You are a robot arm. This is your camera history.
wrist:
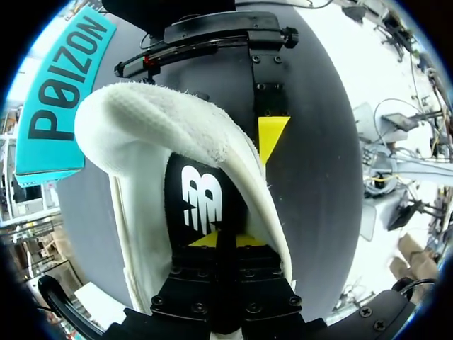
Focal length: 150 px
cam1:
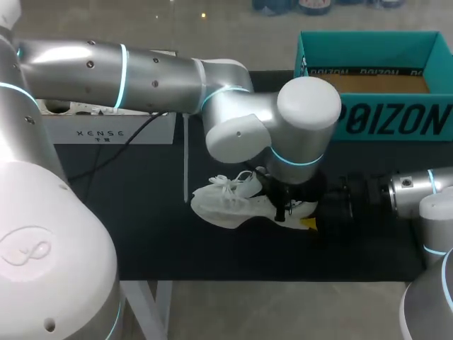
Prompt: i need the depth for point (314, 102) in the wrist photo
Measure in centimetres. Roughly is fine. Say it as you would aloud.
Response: twelve centimetres

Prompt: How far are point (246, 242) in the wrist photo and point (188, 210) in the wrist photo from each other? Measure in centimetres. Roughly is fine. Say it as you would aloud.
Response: five centimetres

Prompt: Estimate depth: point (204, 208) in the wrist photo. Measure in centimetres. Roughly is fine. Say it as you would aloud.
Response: ten centimetres

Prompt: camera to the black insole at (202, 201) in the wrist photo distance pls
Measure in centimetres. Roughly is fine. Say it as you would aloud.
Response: ten centimetres

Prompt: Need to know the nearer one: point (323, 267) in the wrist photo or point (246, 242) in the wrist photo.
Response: point (246, 242) in the wrist photo

